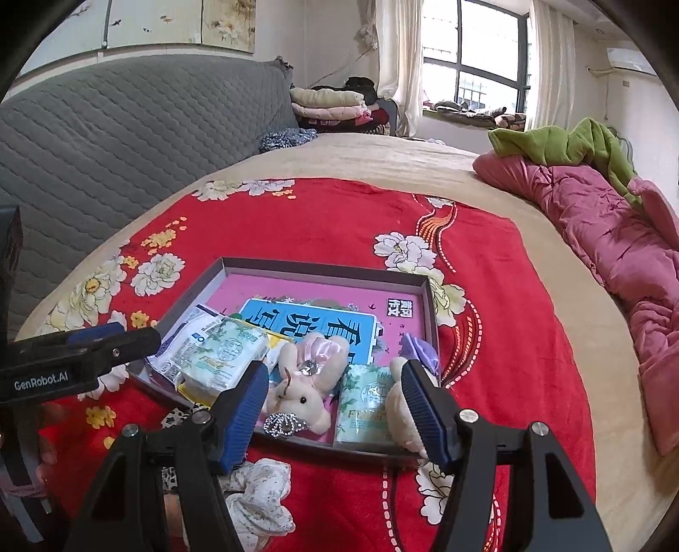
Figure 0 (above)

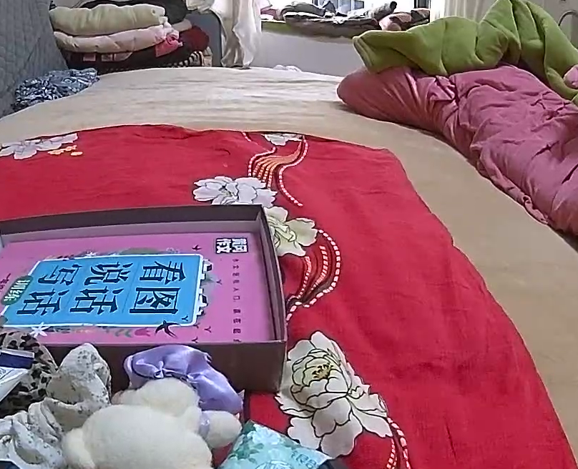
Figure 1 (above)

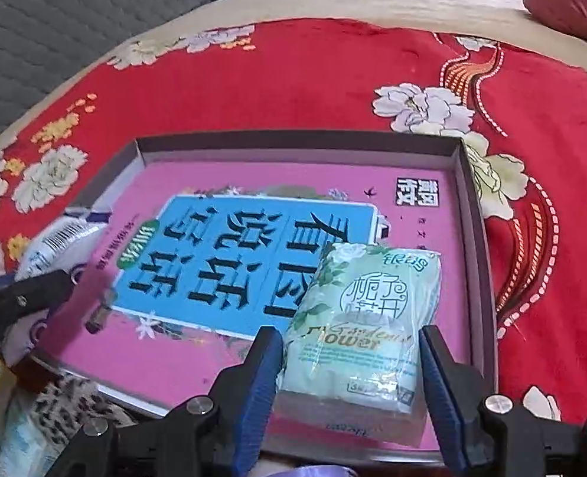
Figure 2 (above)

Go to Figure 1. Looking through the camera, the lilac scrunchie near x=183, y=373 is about 19.9 centimeters away.
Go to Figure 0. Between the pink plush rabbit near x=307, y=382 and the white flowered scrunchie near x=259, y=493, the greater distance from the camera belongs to the pink plush rabbit.
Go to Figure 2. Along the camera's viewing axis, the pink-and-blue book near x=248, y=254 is 23.1 centimeters out.
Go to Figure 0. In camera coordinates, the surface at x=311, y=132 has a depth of 131.6 centimeters.
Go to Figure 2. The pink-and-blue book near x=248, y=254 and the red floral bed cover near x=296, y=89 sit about 23.6 centimeters from each other.
